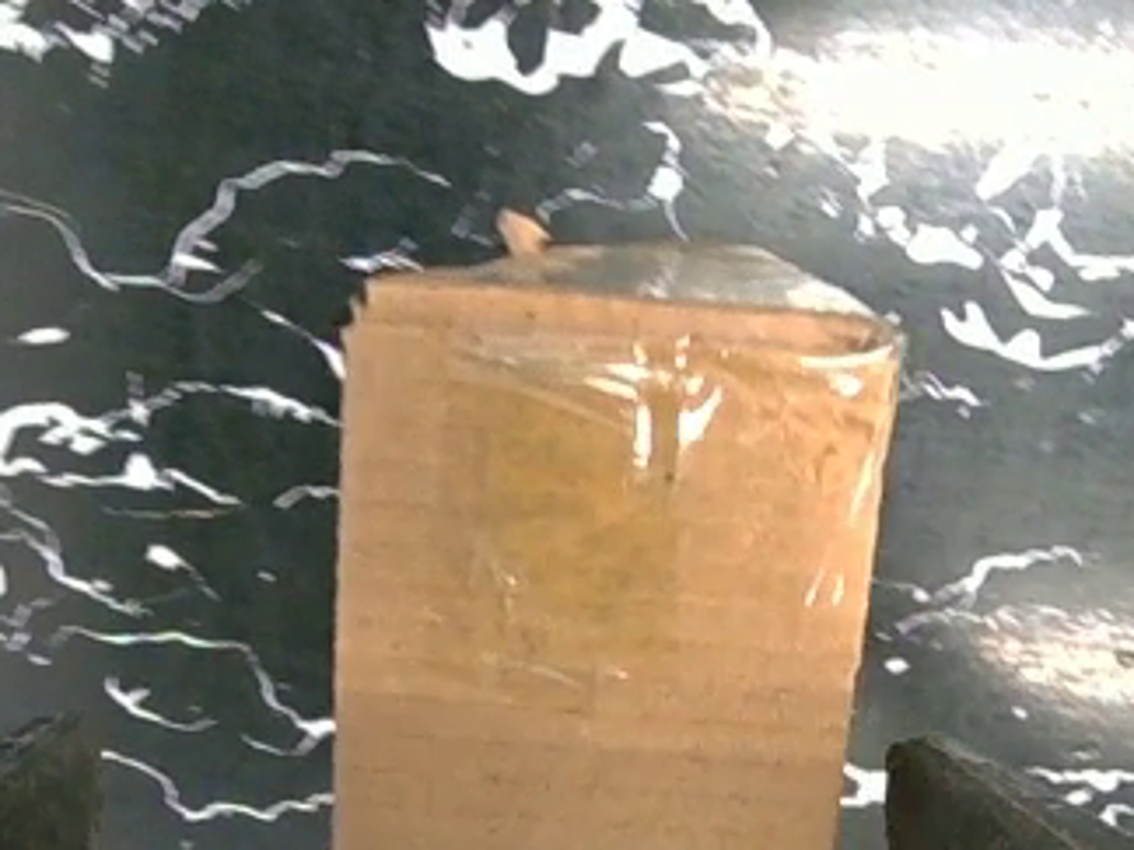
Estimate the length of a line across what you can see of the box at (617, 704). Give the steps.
True size ≈ 5.0 cm
Edges: (337, 685), (843, 720)
Size in pixels = √((843 - 337)² + (720 - 685)²) = 507 px
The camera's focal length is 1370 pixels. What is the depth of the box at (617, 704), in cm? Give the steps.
Depth = focal length × true size / size in pixels = 1370 × 5.0 / 507 = 13.5 cm
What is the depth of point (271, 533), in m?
0.329
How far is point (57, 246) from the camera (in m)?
0.319
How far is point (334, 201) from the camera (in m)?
0.308
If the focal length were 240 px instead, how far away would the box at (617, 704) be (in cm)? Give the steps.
Depth = focal length × true size / size in pixels = 240 × 5.0 / 507 = 2.4 cm
